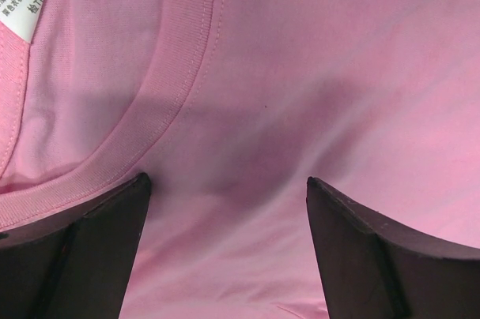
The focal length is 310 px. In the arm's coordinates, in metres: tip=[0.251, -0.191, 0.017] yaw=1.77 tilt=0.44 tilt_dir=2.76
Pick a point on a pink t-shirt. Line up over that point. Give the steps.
Pink t-shirt: at (233, 76)
Where the gripper would land: (222, 172)
Offset right in the picture ≈ 0.006 m
Offset up in the picture ≈ 0.050 m
Picture right, in the arm's axes = (cos(yaw), sin(yaw)) = (cos(1.77), sin(1.77)) = (-0.198, 0.980)
Picture up, in the arm's axes = (-sin(yaw), cos(yaw)) = (-0.980, -0.198)
Move = offset right × picture right + offset up × picture up = 0.006 × (-0.198, 0.980) + 0.050 × (-0.980, -0.198) = (-0.050, -0.004) m
Target = tip + move = (0.251, -0.191) + (-0.050, -0.004) = (0.201, -0.195) m
Distance to move = √((-0.050)² + (-0.004)²) = 0.050 m
Lined up to begin with (within 0.02 m)? 0.050 ≥ 0.02, so no
